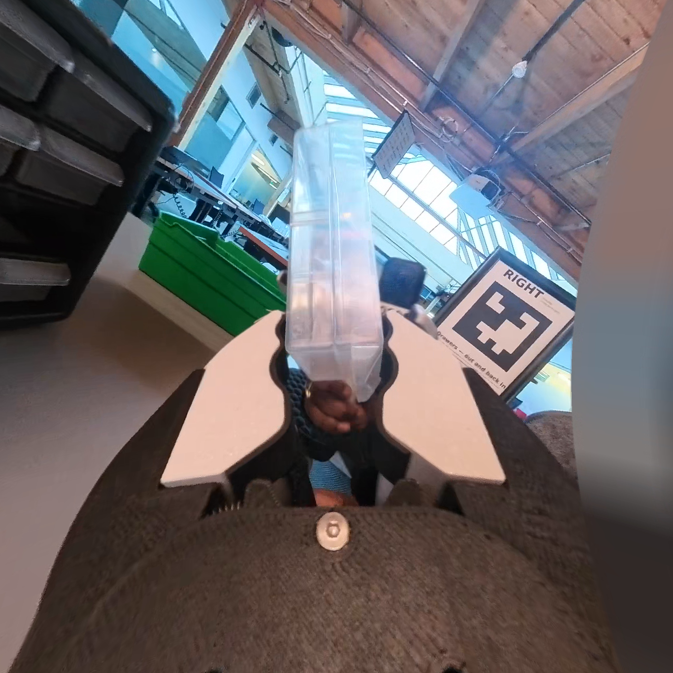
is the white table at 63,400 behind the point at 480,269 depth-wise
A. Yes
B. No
B
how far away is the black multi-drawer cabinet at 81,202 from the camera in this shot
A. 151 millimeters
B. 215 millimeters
B
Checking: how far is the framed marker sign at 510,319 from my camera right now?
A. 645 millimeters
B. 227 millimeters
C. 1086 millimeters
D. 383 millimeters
A
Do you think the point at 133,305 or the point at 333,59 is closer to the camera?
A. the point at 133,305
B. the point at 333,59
A
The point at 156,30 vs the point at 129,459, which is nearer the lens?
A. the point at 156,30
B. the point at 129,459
B
